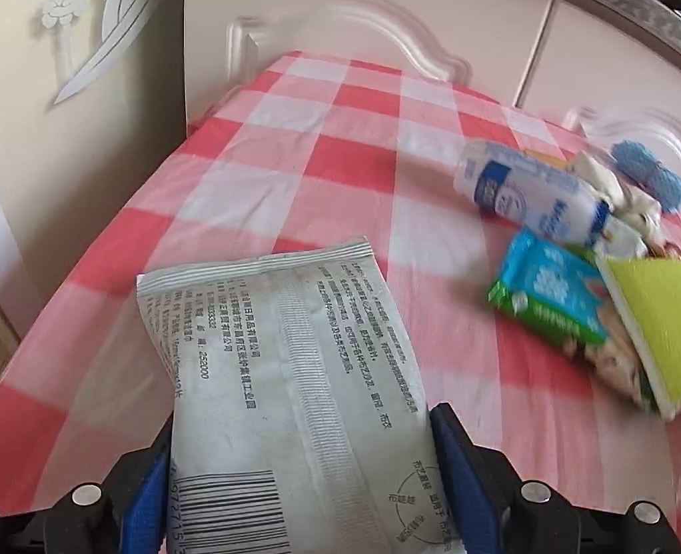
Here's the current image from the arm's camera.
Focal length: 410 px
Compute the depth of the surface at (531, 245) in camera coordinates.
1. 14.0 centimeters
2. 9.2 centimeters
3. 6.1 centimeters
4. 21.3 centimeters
4.
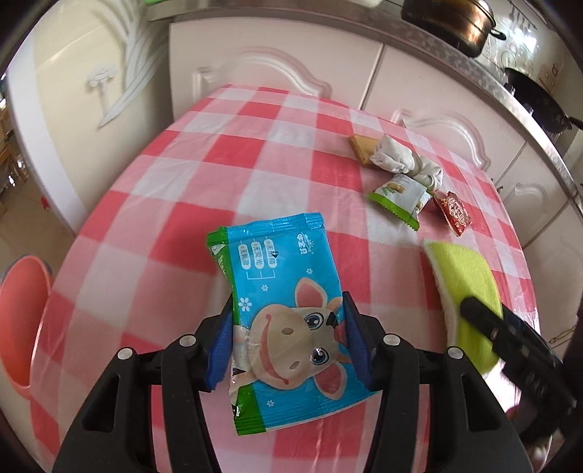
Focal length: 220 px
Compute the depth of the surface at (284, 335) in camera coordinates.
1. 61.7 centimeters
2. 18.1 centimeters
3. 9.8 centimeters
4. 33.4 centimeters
3.
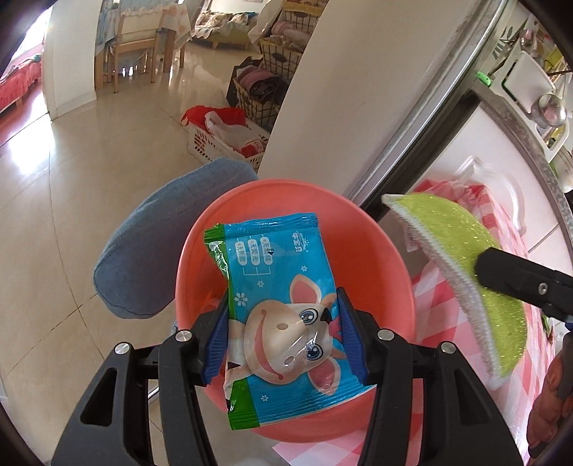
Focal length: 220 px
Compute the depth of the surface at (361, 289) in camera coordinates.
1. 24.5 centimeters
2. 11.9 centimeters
1.
